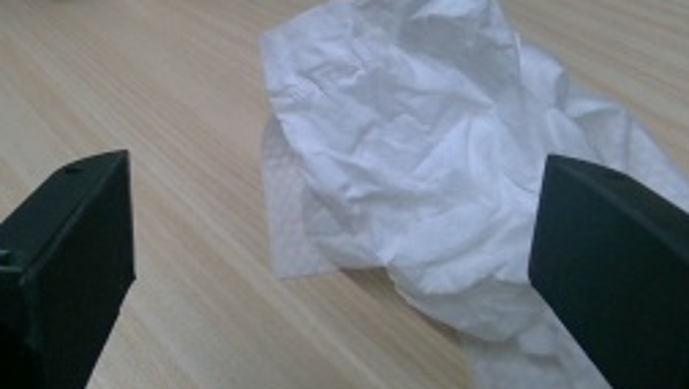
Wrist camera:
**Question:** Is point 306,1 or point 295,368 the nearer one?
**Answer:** point 295,368

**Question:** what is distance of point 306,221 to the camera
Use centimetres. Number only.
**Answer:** 14.8

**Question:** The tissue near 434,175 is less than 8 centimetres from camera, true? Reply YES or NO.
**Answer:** NO.

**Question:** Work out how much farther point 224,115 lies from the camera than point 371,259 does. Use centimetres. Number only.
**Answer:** 5.8

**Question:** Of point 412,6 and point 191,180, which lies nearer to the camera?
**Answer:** point 412,6

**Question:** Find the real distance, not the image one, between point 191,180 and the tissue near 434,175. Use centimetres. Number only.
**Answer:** 8.1

